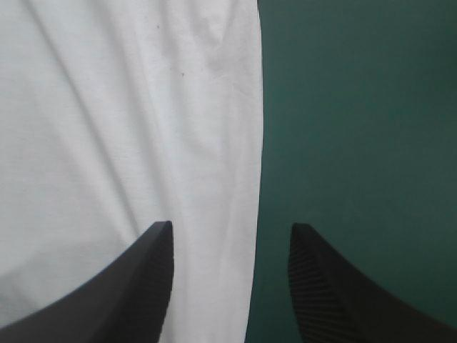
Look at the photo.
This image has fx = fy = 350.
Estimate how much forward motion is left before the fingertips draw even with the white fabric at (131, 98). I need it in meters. The white fabric: 0.200 m.
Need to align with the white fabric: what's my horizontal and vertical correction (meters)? 0.086 m to the left and 0.011 m up should do it.
